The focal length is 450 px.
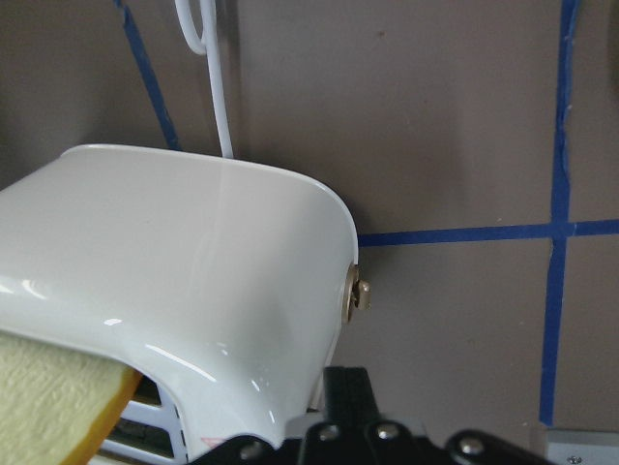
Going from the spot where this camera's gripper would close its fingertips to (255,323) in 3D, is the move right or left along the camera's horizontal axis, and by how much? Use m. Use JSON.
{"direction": "left", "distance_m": 0.036}

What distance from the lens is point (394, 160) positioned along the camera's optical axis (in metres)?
0.277

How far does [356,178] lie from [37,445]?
0.702ft

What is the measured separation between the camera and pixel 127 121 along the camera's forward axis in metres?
0.315

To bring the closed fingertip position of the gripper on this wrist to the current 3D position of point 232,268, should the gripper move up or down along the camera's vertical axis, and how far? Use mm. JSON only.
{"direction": "up", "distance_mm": 42}

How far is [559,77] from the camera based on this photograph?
0.230 m

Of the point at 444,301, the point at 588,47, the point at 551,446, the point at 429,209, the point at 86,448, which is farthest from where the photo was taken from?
the point at 551,446

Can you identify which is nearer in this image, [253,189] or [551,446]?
[253,189]

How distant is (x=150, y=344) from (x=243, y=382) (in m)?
0.039

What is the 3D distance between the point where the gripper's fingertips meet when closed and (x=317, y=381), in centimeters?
6.2

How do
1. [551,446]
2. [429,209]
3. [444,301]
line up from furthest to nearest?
1. [551,446]
2. [444,301]
3. [429,209]

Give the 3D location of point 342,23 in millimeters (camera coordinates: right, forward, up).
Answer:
(15, 243, 112)

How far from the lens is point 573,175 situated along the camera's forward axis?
0.832ft

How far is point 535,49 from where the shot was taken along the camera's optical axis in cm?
22.6

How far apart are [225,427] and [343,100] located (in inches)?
7.32

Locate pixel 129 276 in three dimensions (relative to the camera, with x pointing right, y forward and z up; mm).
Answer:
(-81, 195, -21)

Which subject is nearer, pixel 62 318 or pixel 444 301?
pixel 62 318

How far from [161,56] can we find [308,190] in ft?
0.426

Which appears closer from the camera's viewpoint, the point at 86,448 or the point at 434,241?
the point at 86,448

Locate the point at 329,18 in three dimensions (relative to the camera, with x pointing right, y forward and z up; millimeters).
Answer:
(8, 244, 115)

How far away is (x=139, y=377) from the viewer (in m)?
0.199

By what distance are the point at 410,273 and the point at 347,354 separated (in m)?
0.101

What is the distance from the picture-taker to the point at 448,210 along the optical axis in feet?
0.936

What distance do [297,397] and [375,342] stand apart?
176 mm

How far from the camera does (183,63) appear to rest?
11.06 inches

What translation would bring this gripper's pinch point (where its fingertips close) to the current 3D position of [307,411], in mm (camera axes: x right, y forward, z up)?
(-15, 48, -24)

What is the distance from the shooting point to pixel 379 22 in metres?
0.238
